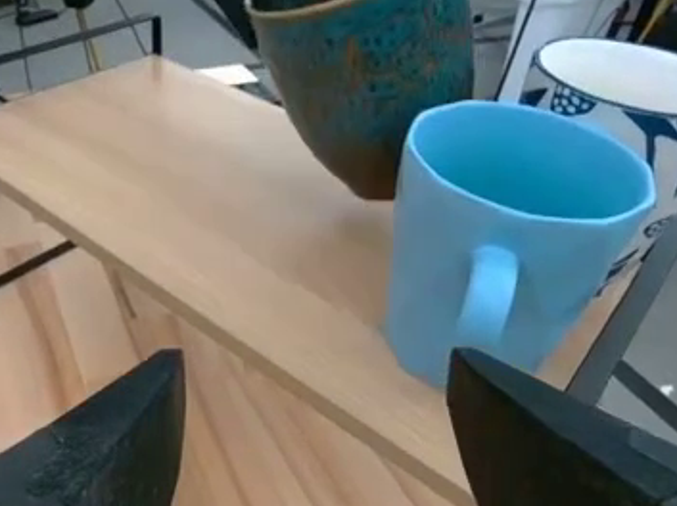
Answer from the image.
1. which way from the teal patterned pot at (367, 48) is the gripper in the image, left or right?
Left
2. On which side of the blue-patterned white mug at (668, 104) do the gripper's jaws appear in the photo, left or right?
Left
